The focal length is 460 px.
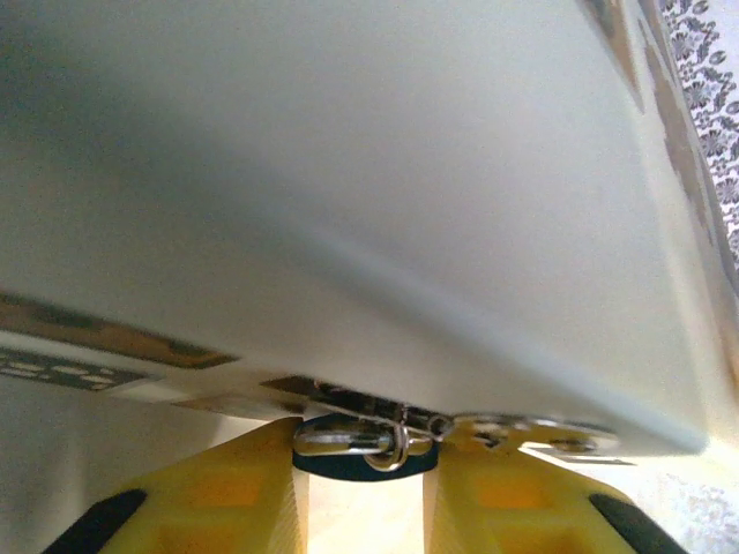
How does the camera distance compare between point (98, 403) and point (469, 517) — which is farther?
point (98, 403)

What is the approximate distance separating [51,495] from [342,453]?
0.05 m

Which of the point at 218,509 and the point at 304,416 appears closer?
the point at 218,509

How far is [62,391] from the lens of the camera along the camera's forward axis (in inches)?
3.09

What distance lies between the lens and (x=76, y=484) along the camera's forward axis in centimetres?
7.7

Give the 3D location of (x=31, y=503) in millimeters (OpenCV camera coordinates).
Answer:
(-53, 36, 72)

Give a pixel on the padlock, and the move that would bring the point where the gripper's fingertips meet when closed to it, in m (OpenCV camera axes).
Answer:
[365, 461], offset (0.000, -0.003, -0.014)

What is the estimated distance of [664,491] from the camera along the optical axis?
1.007ft

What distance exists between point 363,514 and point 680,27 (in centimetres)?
65.1

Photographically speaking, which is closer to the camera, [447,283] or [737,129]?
[447,283]

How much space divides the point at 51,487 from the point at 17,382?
18 millimetres

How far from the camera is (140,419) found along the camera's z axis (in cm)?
8.6

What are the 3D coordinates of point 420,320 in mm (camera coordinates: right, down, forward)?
(5, 4, 42)

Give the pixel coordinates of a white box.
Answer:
(381, 208)

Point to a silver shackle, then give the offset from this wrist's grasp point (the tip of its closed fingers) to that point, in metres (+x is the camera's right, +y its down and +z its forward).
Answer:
(338, 436), offset (-0.005, -0.009, -0.019)

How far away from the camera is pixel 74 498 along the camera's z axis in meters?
0.08

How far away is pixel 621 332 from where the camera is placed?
60 mm

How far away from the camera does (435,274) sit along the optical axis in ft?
0.14

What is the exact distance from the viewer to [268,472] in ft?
0.23

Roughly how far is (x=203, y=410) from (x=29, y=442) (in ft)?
0.10
